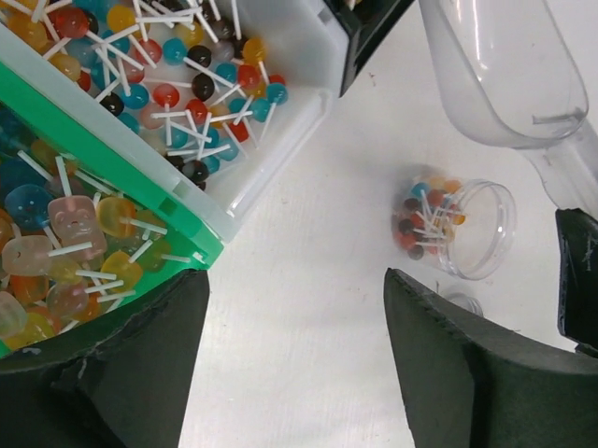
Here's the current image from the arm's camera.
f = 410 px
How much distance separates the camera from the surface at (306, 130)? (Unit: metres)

About 0.254 m.

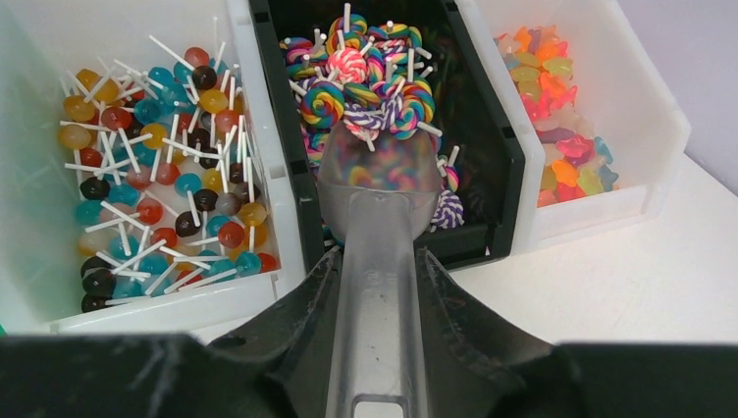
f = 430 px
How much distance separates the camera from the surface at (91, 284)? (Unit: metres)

About 0.214 m.

